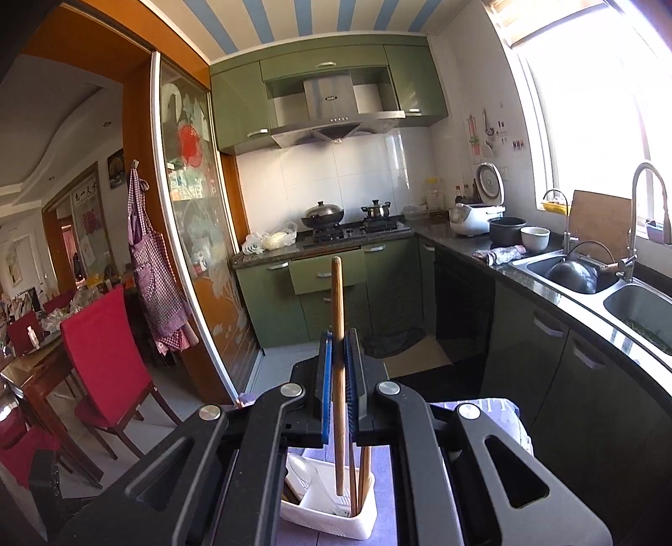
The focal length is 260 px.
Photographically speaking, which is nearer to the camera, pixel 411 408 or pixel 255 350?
pixel 411 408

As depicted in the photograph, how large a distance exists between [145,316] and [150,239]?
0.421 meters

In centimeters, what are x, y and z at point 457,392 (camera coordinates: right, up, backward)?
(70.3, -65.4, -125.1)

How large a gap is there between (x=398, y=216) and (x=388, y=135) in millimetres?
726

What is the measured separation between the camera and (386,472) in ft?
1.092

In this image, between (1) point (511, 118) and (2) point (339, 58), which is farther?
(2) point (339, 58)

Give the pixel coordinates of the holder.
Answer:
(336, 519)

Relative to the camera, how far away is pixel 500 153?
4.056 ft

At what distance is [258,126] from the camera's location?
5.135ft

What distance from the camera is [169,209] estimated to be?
98.8cm

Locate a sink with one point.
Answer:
[638, 306]

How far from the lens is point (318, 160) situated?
2.018 m

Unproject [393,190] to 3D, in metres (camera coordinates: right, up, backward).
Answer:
(0.521, 0.758, -2.125)

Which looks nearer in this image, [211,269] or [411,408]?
[411,408]

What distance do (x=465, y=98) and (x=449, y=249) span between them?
121.3 cm

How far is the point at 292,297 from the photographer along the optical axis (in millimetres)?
1773

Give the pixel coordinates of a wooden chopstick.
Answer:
[336,290]

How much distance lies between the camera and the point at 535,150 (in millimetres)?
963

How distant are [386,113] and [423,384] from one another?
1.761 m

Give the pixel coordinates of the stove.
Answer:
(357, 229)

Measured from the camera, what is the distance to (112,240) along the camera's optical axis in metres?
2.115
